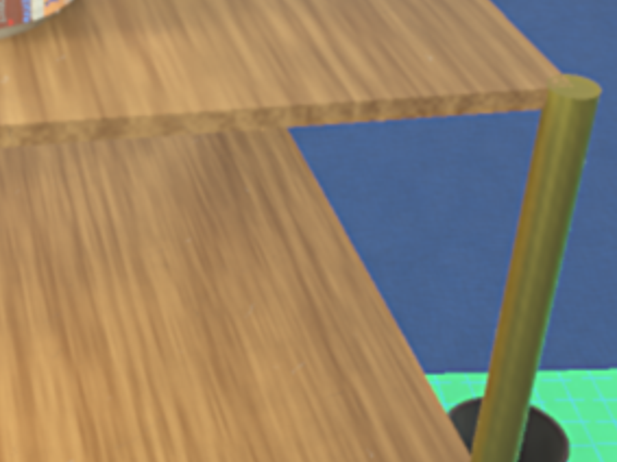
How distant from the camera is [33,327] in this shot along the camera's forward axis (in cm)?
51.2

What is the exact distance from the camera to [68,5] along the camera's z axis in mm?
398

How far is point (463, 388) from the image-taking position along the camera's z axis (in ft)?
3.292

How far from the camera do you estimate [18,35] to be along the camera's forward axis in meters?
0.377

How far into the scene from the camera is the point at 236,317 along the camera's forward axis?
1.736ft

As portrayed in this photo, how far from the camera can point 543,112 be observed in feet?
1.242

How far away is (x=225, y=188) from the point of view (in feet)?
2.008

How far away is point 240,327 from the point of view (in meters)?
0.523
